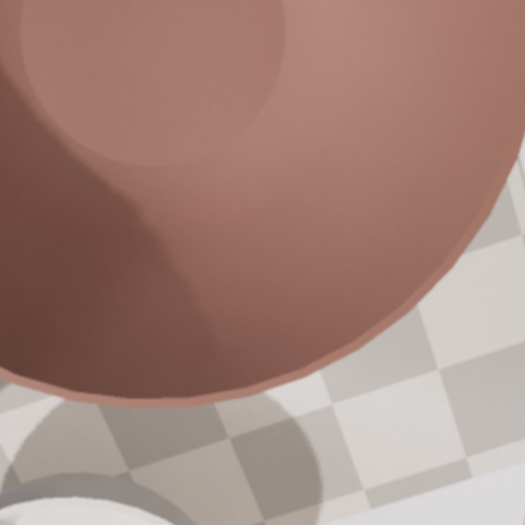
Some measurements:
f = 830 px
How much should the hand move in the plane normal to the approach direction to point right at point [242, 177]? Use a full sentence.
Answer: Getting the TCP in line with point [242, 177] takes 1.3 cm right and 1.1 cm up.
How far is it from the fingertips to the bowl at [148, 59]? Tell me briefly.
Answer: Distance from the fingertips to the bowl at [148, 59]: 15.5 cm.
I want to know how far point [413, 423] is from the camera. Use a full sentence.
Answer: From the viewpoint of this photo, point [413, 423] is 29.7 cm away.
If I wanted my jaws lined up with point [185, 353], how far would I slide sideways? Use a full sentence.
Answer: The sideways correction needed to align the end effector with point [185, 353] is 0.5 cm left.
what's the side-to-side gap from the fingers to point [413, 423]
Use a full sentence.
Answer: The TCP must translate sideways to align with point [413, 423], by 7.8 cm right.
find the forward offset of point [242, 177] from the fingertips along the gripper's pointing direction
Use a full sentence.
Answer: For the fingertips to be even with point [242, 177], the arm must advance 14.5 cm.
